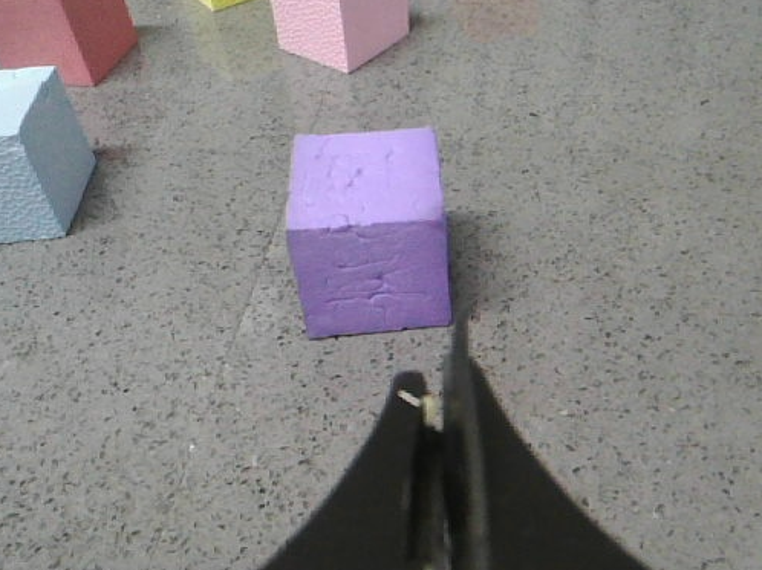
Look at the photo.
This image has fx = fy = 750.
how long is the textured purple cube located at <364, 219> actually, not in the image
Use a full sentence.

From one end to the other, the textured purple cube located at <364, 219> is roughly 80 mm.

Which is the more faraway one, the pebbly blue block located at <19, 161> or the textured purple cube located at <364, 219>? Use a full sentence.

Of the pebbly blue block located at <19, 161> and the textured purple cube located at <364, 219>, the more distant from the viewpoint is the pebbly blue block.

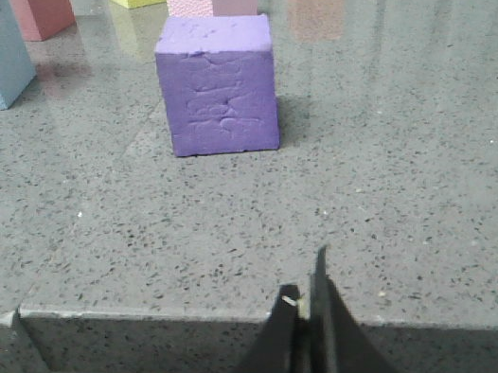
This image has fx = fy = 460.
Which is the more faraway one, the textured purple cube located at <213, 60> or the pebbly blue block located at <17, 71>? Use a full sentence.

Of the textured purple cube located at <213, 60> and the pebbly blue block located at <17, 71>, the more distant from the viewpoint is the pebbly blue block.

